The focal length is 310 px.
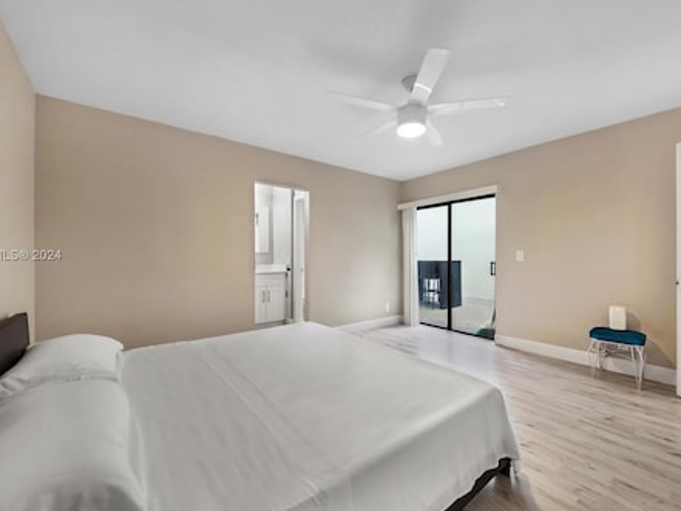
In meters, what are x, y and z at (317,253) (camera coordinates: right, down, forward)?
(-0.28, -0.02, 4.40)

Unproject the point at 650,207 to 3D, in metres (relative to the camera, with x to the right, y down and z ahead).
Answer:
(2.98, -0.46, 2.81)

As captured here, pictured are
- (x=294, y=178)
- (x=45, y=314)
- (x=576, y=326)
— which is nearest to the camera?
(x=45, y=314)

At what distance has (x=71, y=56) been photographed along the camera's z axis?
2.25 meters

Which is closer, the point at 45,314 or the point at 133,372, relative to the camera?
the point at 133,372

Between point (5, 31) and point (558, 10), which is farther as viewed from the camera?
point (5, 31)

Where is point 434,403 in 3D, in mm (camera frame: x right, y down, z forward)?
(435, 667, 1389)

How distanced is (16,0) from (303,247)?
3.34m

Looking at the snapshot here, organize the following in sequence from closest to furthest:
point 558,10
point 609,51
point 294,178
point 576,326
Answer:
1. point 558,10
2. point 609,51
3. point 576,326
4. point 294,178

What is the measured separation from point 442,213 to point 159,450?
4.67m

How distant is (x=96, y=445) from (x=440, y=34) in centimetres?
243

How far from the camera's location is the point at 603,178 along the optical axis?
3109 mm

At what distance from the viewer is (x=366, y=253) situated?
4.95 metres

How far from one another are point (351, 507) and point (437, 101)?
2.78 metres

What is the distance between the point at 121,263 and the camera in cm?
309

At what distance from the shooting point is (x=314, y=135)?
136 inches

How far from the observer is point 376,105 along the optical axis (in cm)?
220

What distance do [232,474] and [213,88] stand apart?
8.68ft

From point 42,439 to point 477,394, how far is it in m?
1.58

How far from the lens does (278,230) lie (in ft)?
19.2

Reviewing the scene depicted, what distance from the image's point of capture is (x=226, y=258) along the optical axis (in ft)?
11.9

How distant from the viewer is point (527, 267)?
3761 millimetres

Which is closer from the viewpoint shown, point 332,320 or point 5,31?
point 5,31
